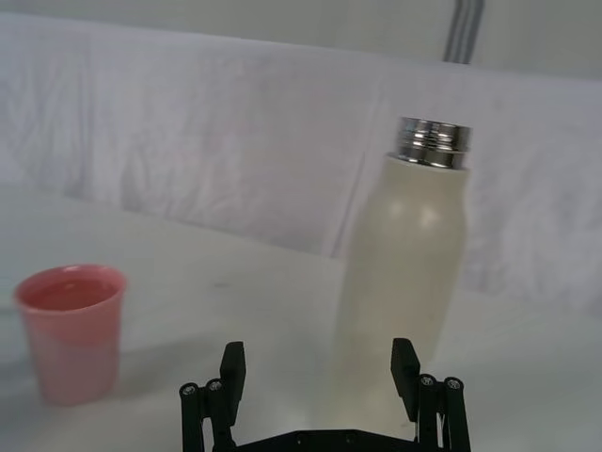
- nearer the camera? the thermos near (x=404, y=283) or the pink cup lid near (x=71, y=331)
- The thermos
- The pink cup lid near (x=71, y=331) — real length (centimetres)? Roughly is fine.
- 10 cm
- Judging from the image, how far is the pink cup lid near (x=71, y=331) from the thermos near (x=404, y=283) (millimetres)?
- 212 mm
